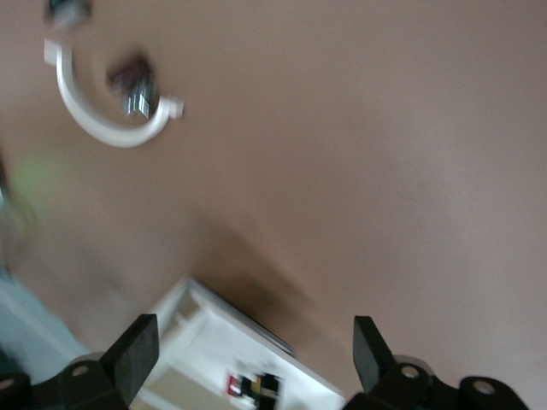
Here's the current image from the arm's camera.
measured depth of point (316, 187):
500 mm.
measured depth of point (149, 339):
142 mm.
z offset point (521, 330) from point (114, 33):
125 mm.
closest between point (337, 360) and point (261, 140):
Point (261, 140).
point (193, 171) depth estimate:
524 mm.
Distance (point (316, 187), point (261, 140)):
107 mm.
